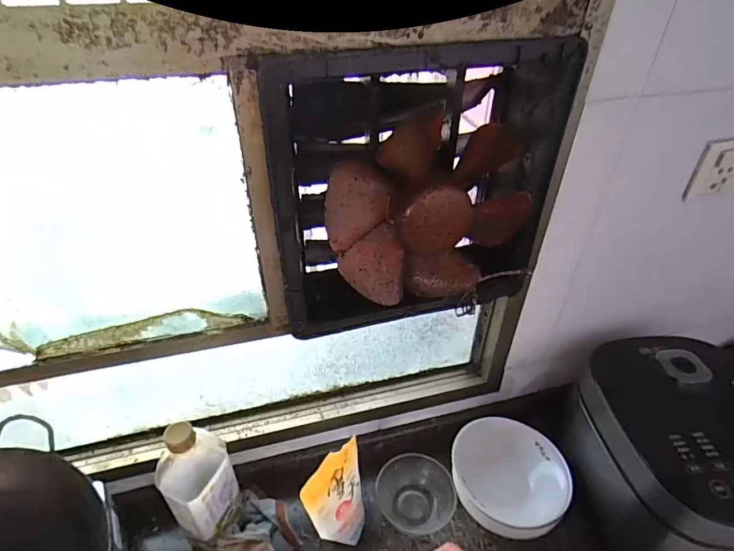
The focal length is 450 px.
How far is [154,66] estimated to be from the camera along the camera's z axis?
364 mm

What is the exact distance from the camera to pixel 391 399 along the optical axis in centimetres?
74.6

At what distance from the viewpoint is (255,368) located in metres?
0.671

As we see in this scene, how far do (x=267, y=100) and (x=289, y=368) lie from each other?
16.53 inches

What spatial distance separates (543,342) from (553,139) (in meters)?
0.380

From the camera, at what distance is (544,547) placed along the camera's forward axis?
67.9 centimetres

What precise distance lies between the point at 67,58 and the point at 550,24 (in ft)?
1.389

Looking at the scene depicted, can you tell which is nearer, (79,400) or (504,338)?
(79,400)

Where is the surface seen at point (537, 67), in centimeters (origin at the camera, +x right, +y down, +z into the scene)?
(18.2, -22.3, 48.2)

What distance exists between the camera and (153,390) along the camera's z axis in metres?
0.650

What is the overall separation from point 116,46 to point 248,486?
0.637 meters

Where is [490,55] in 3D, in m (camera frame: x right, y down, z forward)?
(0.120, -0.213, 0.436)

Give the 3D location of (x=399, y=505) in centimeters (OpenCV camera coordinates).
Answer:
(5.3, 37.3, 72.5)

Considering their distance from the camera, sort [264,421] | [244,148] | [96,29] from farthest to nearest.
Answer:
[264,421] > [244,148] > [96,29]

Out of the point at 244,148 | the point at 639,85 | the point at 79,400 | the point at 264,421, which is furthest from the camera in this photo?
the point at 639,85

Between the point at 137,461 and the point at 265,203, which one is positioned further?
the point at 137,461

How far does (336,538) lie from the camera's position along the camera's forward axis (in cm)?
63.4

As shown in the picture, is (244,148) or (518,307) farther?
(518,307)

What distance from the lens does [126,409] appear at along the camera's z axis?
65.0 cm

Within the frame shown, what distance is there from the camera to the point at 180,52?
362 mm

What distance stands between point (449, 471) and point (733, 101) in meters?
0.774

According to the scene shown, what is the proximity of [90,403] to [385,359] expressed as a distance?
17.22 inches

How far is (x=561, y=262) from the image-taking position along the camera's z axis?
659mm
